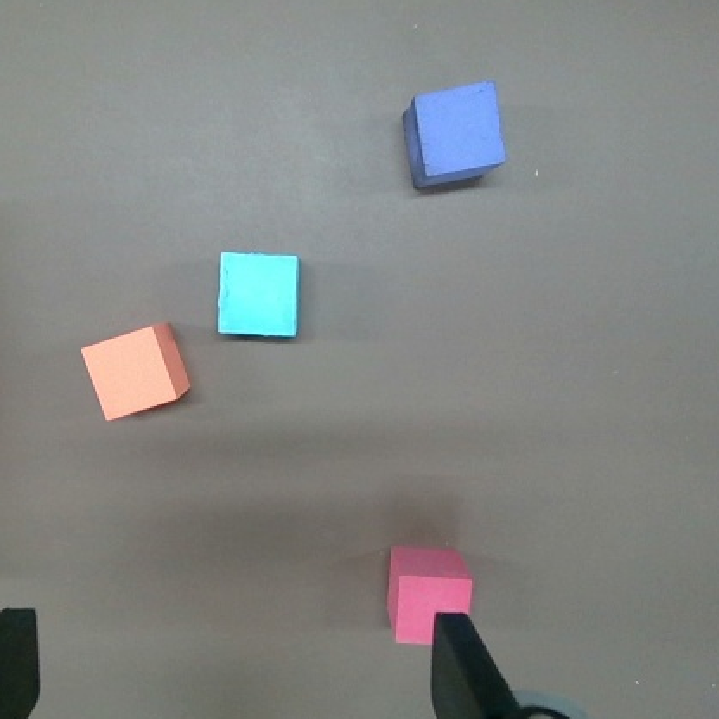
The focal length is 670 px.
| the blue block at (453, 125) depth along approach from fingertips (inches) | 13.2 |
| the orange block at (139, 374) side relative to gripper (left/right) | left |
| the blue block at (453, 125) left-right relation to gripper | right |
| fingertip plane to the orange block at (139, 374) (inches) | 14.0 |
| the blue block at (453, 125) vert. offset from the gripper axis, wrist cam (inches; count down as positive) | -8.4 |
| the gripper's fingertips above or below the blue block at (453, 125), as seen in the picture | below |
